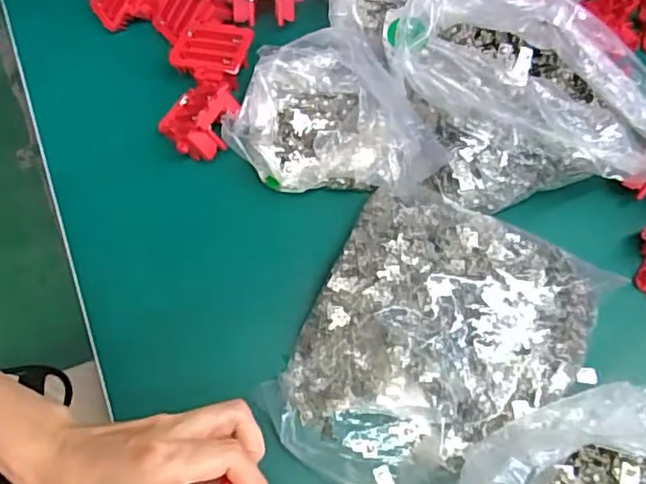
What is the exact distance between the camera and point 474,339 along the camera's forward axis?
1.377 feet

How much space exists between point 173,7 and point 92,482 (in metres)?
0.402

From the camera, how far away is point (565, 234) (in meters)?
0.493

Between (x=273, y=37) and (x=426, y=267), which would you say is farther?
(x=273, y=37)

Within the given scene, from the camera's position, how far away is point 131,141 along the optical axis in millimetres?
499

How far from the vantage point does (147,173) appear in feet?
1.615

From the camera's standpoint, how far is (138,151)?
0.497m

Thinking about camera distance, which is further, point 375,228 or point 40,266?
point 40,266

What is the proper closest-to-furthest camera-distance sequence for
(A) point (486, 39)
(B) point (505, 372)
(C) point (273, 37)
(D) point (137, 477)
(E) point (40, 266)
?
1. (D) point (137, 477)
2. (B) point (505, 372)
3. (A) point (486, 39)
4. (C) point (273, 37)
5. (E) point (40, 266)

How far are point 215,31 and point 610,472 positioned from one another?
1.443 ft

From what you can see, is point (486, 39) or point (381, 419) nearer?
point (381, 419)

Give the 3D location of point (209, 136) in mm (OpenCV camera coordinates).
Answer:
(-92, -85, 475)

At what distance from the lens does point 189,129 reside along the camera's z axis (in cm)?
46.6

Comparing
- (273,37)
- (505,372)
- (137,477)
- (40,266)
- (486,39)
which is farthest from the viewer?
(40,266)

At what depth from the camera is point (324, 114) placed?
504 mm

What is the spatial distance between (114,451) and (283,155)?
0.255 meters

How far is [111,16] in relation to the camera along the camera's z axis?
537mm

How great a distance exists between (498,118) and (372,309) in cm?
16.1

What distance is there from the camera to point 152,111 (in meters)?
0.505

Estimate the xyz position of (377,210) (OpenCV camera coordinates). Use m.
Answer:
(0.040, -0.025, 0.460)

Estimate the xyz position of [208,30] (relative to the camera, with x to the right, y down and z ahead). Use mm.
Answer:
(-102, -188, 515)

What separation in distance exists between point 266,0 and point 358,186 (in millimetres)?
214

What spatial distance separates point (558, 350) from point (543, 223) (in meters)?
0.114
